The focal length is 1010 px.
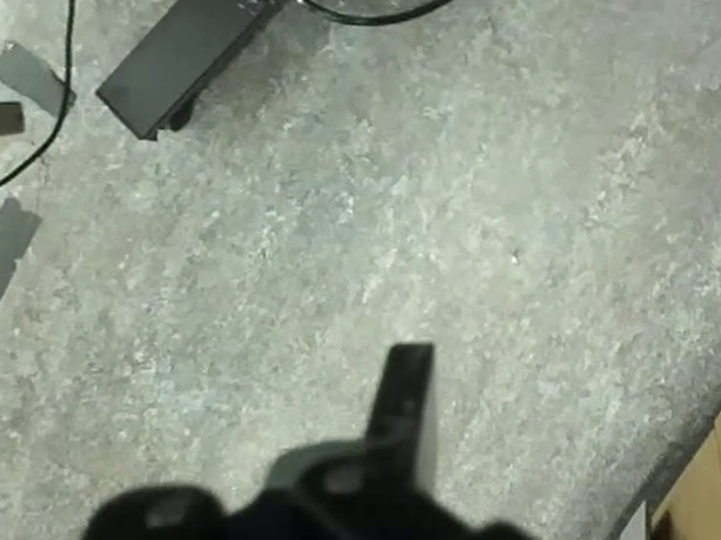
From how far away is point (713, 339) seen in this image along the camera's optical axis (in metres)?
1.032

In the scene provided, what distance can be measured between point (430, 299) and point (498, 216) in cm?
12.0

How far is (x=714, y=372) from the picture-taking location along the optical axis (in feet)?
3.408

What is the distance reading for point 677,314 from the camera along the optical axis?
3.406ft

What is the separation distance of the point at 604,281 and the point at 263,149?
39.9cm

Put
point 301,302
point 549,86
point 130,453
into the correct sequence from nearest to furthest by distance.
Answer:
point 549,86, point 301,302, point 130,453

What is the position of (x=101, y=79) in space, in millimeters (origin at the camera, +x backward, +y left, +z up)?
(-1163, 281, 211)

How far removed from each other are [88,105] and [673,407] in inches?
28.62

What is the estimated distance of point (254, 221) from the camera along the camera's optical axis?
1154mm

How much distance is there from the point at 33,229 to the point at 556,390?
2.062 feet

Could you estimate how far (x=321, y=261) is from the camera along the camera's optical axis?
44.94 inches

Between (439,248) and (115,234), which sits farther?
(115,234)

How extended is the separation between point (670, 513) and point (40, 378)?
0.761 metres

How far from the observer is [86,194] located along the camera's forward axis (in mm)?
1203

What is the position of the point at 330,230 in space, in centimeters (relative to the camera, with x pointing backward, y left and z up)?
(-113.2, 3.1, 4.4)

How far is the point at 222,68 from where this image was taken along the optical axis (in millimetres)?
1085

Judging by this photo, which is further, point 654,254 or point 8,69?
point 8,69

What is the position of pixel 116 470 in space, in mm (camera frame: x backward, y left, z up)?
(-1272, 287, -241)

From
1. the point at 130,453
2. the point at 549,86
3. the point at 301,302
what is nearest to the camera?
the point at 549,86

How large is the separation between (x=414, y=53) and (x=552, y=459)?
0.471 metres

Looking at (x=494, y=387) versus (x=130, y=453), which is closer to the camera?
(x=494, y=387)

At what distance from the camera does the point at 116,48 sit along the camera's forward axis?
3.774 feet

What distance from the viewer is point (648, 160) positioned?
1.016 metres
